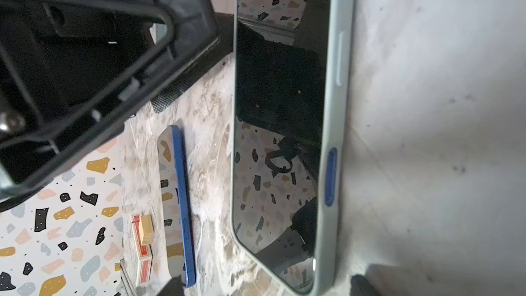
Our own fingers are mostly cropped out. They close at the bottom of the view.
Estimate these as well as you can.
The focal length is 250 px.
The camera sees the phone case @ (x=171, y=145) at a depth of 0.255 meters.
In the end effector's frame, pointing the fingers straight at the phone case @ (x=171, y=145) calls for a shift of 0.099 meters to the left and 0.027 meters down.
